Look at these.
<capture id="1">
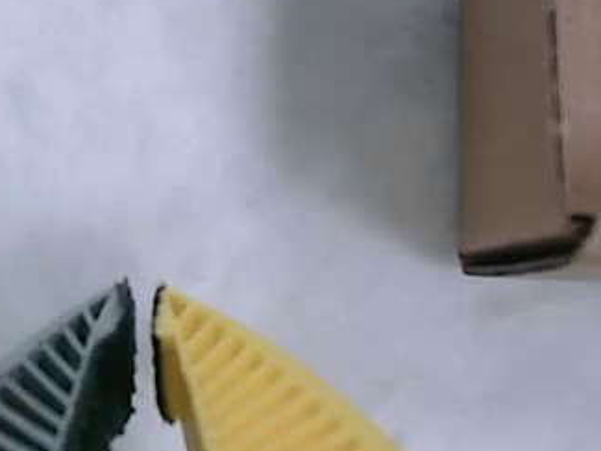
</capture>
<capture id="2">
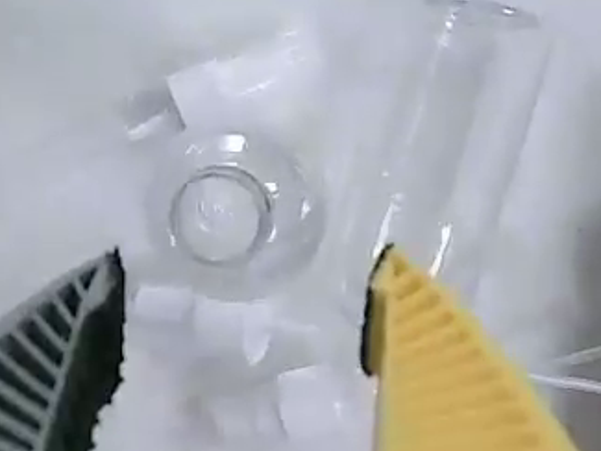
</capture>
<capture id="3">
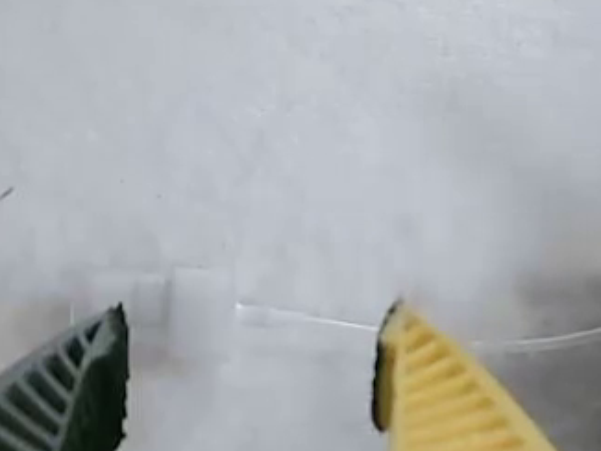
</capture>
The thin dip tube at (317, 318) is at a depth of 23 cm.
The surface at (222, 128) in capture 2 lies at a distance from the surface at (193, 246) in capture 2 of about 4 cm.
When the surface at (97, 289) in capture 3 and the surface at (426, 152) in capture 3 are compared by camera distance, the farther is the surface at (426, 152) in capture 3.
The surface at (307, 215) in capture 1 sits 15 cm from the camera.
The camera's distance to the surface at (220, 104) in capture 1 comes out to 14 cm.
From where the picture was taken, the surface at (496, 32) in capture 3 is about 29 cm away.
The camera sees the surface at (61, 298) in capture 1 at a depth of 15 cm.
